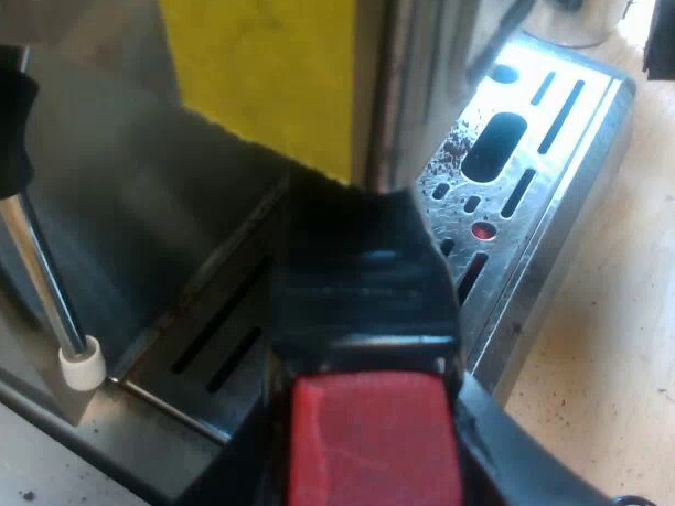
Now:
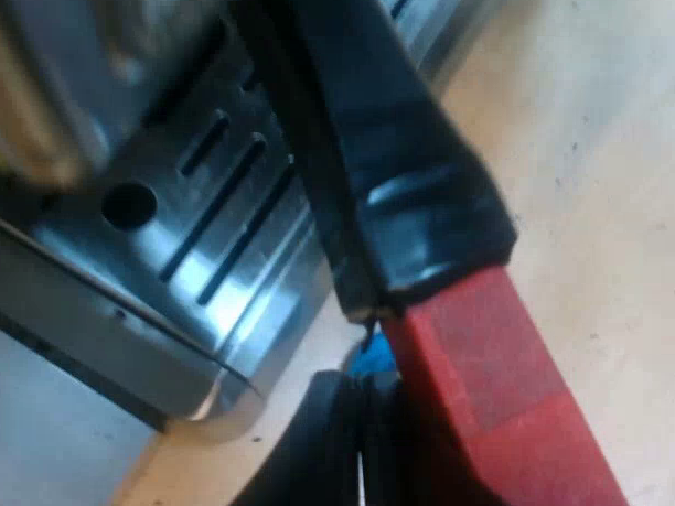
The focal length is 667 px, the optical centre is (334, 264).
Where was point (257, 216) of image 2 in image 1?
hidden
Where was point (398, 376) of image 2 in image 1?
on the gripper
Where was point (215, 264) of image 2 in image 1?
hidden
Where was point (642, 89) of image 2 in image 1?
out of view
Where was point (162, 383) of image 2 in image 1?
out of view
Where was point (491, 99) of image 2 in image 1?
[614, 283]
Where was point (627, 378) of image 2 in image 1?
out of view
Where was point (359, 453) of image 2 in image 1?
on the gripper
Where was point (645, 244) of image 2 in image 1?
out of view
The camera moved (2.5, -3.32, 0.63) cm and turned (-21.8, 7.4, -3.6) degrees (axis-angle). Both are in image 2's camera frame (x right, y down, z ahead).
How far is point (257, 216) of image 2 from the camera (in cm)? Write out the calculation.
Match in image 1: hidden, so can't triangulate
Estimated depth ≈ 24.9 cm
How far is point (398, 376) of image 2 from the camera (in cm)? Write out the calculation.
Match in image 1: it moves with the camera, so can't triangulate
Estimated depth ≈ 11.1 cm
